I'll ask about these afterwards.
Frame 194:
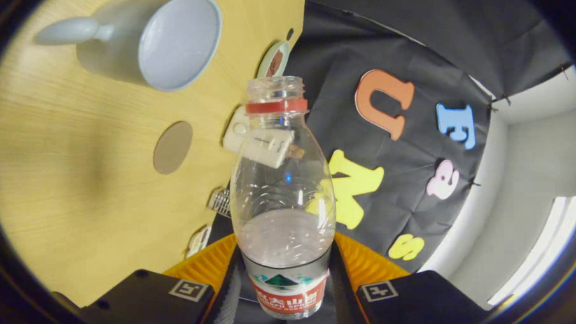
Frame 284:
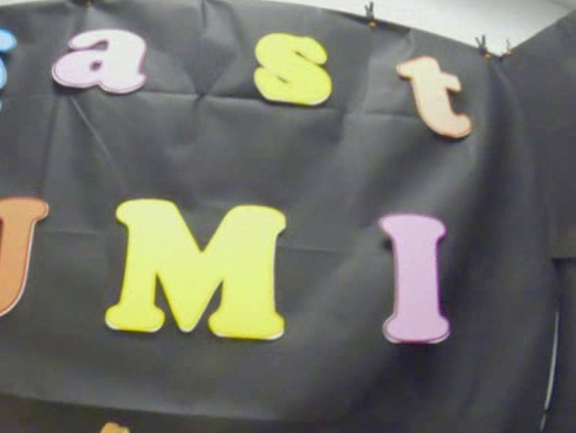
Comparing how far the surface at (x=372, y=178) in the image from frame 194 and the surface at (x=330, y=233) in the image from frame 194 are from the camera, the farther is the surface at (x=372, y=178) in the image from frame 194.
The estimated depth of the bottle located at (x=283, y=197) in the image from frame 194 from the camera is 10.4 cm.
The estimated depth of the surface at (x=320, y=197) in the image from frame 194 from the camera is 10.8 cm.
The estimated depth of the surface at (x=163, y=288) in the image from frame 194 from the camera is 6.3 cm.
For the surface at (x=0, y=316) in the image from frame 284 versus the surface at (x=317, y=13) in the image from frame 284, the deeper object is the surface at (x=317, y=13) in the image from frame 284.
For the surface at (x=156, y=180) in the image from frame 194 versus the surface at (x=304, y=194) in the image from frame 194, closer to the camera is the surface at (x=304, y=194) in the image from frame 194.
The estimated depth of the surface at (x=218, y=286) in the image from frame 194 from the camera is 8.0 cm.
